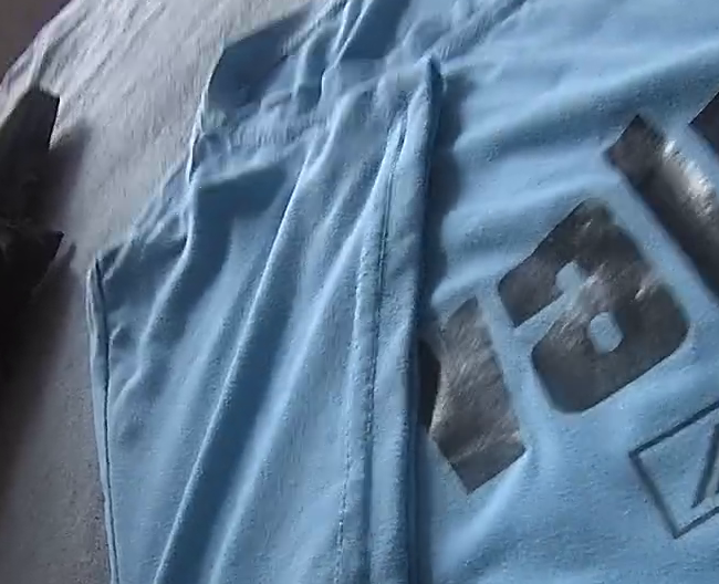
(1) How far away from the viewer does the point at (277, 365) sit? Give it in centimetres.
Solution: 24.0 centimetres.
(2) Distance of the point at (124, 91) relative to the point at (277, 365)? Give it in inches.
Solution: 11.8 inches.
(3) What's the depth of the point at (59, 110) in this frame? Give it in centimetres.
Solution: 57.7 centimetres.
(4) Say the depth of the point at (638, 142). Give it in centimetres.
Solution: 18.1 centimetres.
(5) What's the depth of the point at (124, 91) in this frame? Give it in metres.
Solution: 0.475 metres.
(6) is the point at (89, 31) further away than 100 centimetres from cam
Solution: No.
